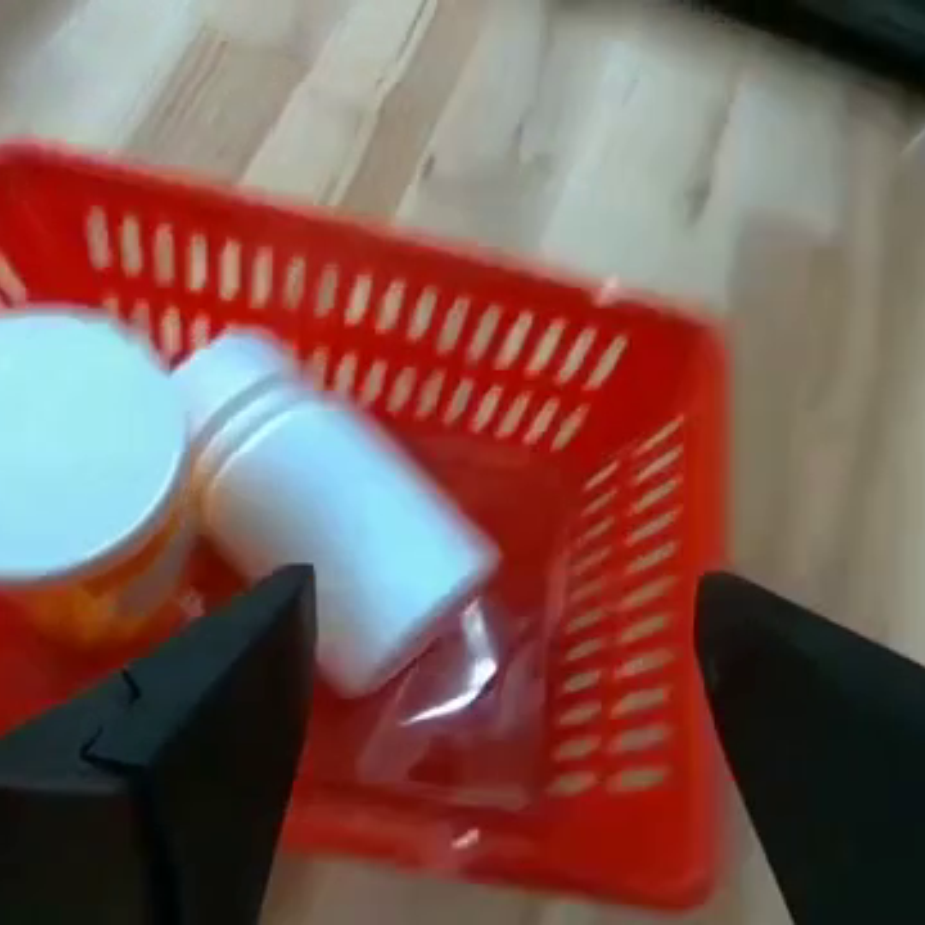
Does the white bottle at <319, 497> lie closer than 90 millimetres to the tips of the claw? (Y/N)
Y

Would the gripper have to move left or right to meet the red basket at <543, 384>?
right

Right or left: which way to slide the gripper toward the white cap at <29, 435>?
left

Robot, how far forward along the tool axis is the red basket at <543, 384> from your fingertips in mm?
about 89 millimetres

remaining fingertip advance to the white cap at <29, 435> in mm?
about 20 millimetres

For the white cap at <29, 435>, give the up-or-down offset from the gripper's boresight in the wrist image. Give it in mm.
up by 18 millimetres

